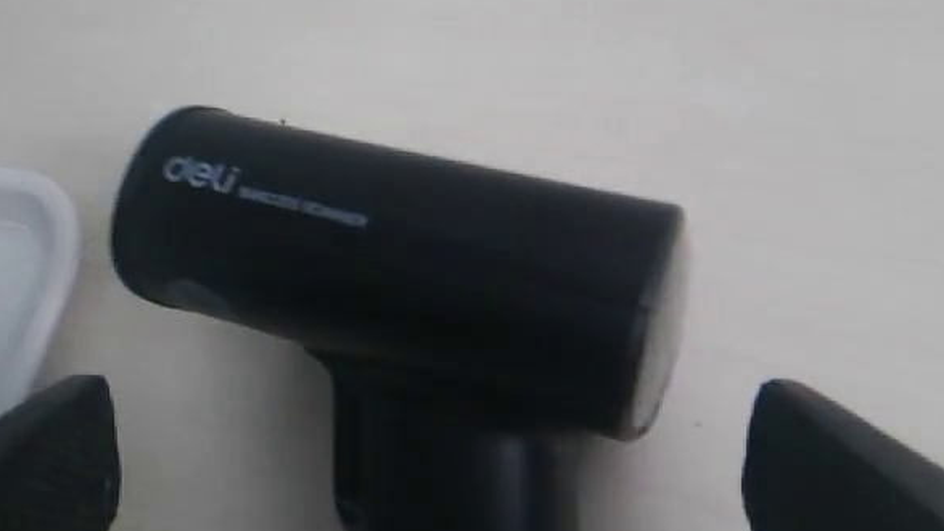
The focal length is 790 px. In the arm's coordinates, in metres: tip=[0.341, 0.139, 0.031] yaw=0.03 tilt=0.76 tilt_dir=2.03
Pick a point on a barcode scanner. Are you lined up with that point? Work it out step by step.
Barcode scanner: at (401, 263)
Spot straight below the gripper: (460, 431)
Error right in the picture ≈ -0.007 m
Error up in the picture ≈ 0.027 m
Picture right, in the arm's axes = (cos(yaw), sin(yaw)) = (cos(0.03), sin(0.03)) = (1.000, 0.030)
Picture up, in the arm's axes = (-sin(yaw), cos(yaw)) = (-0.030, 1.000)
Move = error right * picture right + error up * picture up = -0.007 * (1.000, 0.030) + 0.027 * (-0.030, 1.000) = (-0.008, 0.027) m
Target = tip + move = (0.341, 0.139) + (-0.008, 0.027) = (0.333, 0.166) m
Length of the move = sqrt((-0.008)^2 + 0.027^2) = 0.028 m
Lined up (within 0.02 m)? 0.028 >= 0.02, so no
